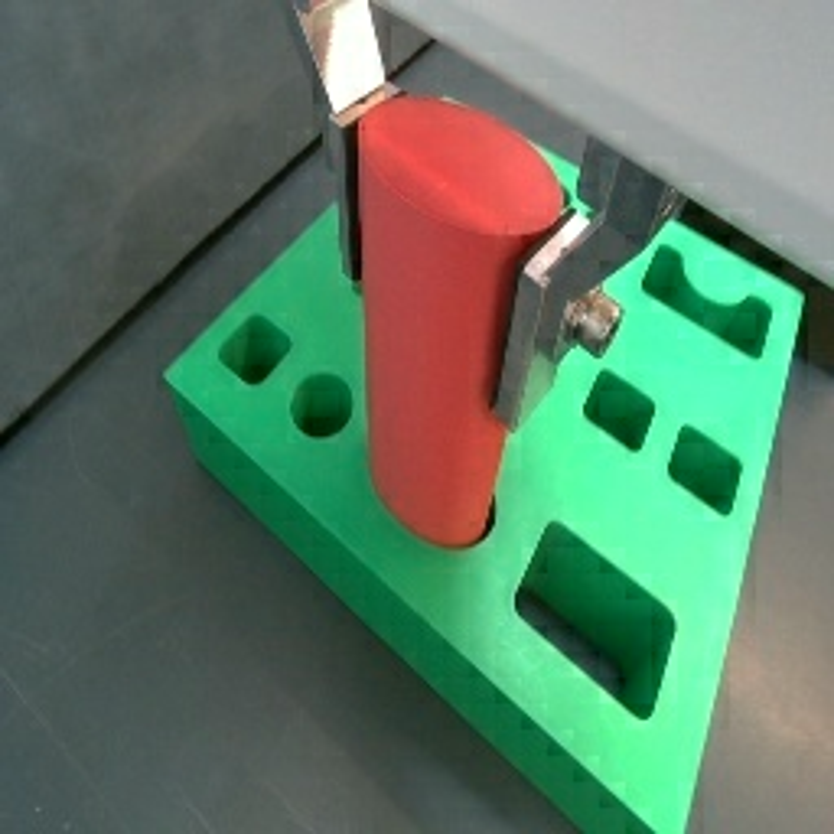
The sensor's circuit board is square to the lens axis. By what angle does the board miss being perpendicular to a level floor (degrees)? 53°.
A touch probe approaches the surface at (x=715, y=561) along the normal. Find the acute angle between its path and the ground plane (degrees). 88°.
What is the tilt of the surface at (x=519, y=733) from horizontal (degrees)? 90°.
